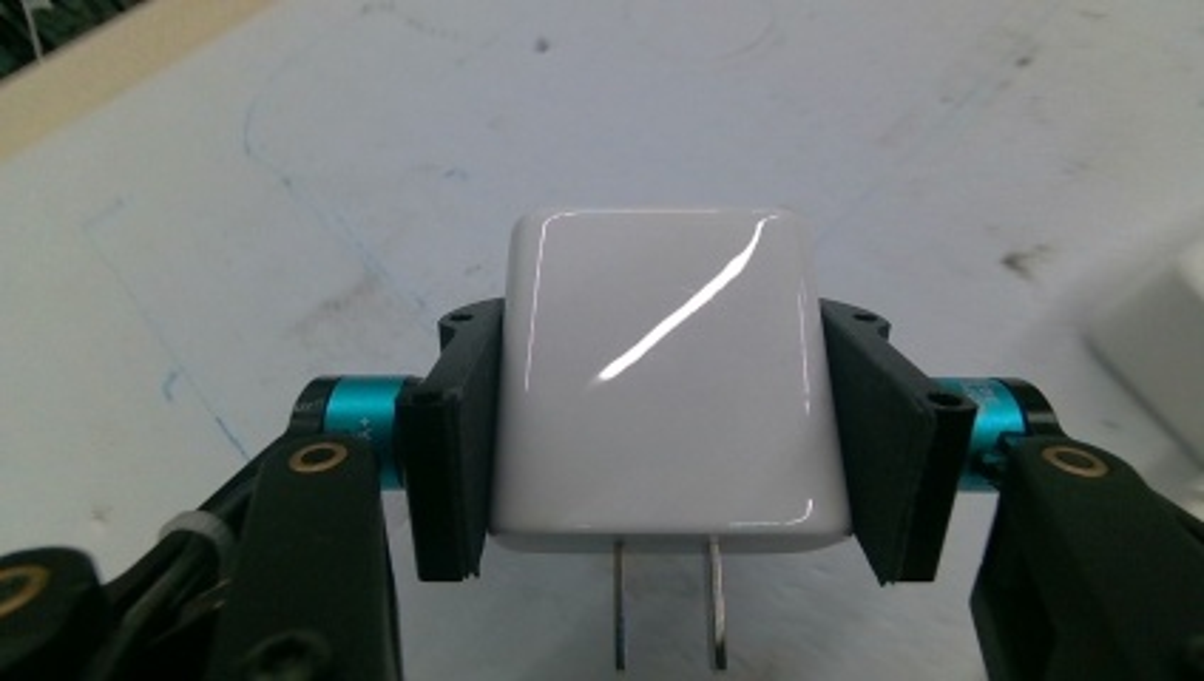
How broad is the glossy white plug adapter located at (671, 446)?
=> 4.9 cm
